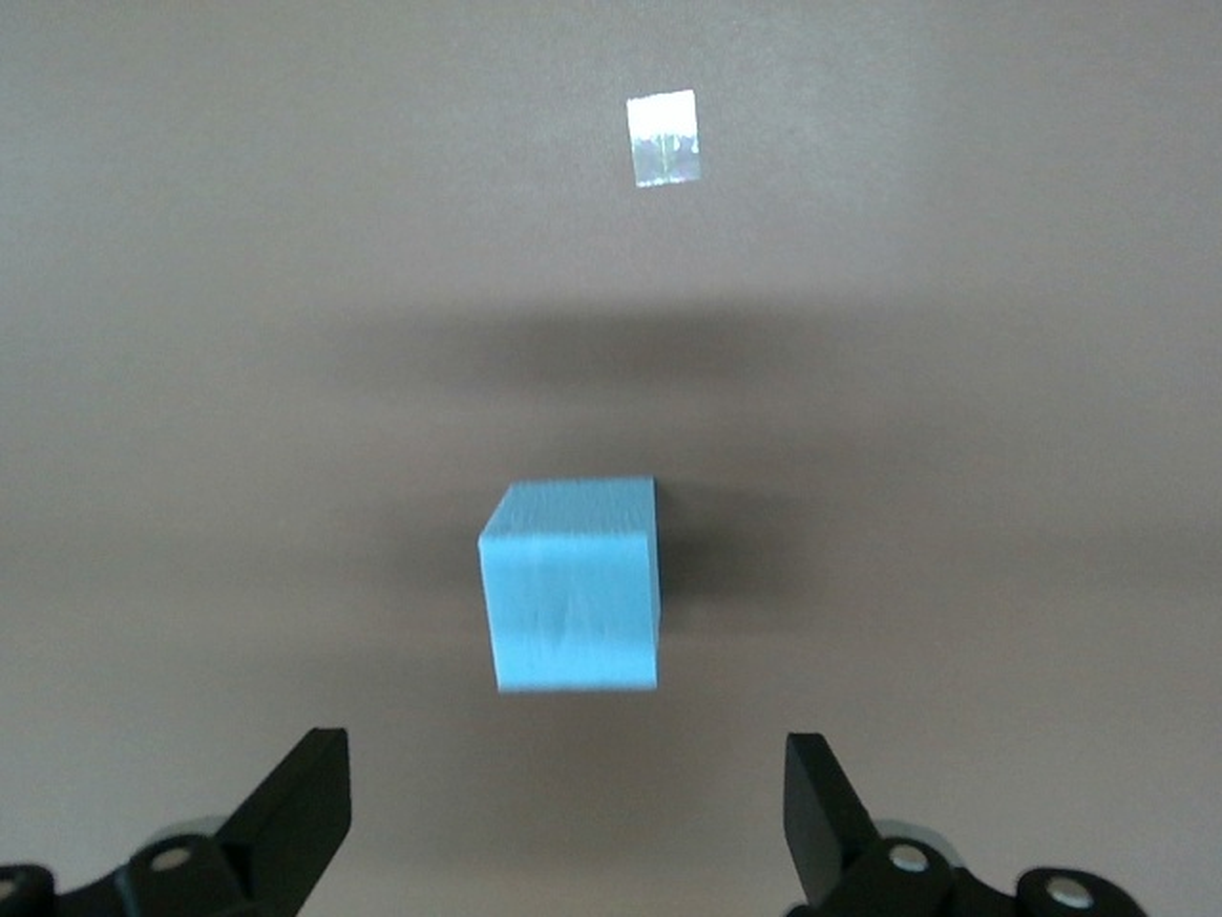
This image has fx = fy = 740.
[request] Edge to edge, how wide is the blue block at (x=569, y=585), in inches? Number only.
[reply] 2.5
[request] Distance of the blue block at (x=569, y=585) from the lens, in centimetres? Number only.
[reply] 26.3
